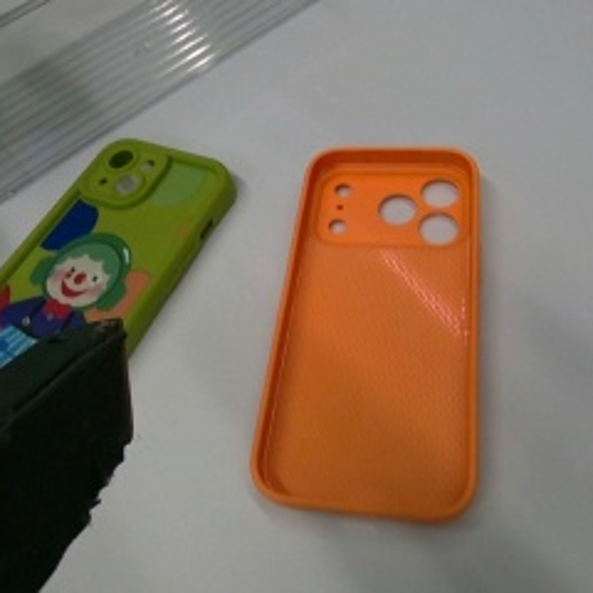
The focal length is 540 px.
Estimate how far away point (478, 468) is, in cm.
17.5
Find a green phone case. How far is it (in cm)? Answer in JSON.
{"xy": [102, 260], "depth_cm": 22.9}
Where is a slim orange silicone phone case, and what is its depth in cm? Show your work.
Position in the image: (366, 426)
Opposite edges: (274, 332), (475, 335)
Size in the image = √((475 − 274)² + (335 − 332)²) = 201 px
True size ≈ 7.5 cm
Depth = focal length × true size / size in the image = 540 × 7.5 / 201 = 20.1 cm
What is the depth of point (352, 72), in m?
0.283
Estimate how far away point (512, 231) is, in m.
0.219
